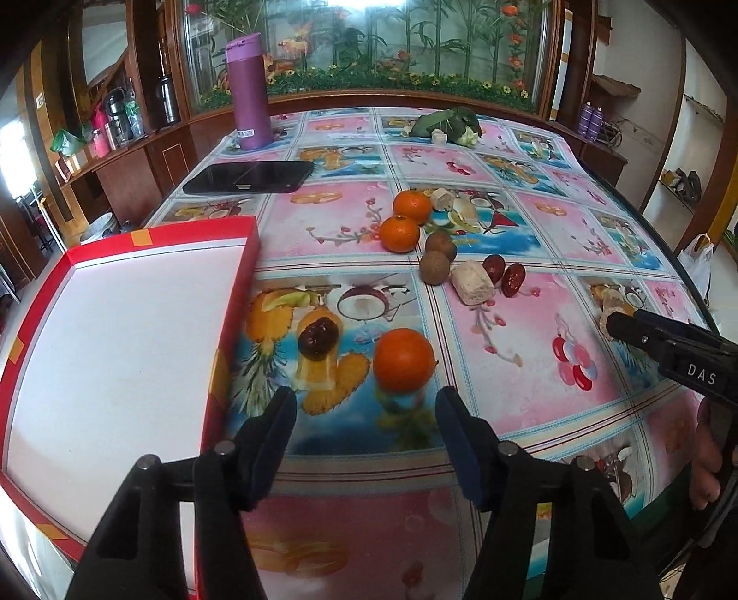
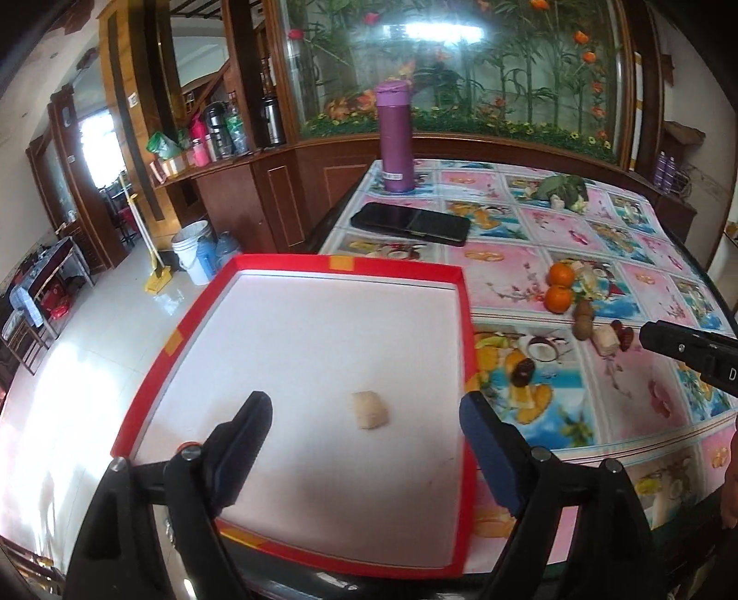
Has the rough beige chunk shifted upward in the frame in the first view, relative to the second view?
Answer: yes
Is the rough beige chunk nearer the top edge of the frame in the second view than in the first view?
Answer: no
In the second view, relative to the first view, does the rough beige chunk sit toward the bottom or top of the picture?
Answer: bottom
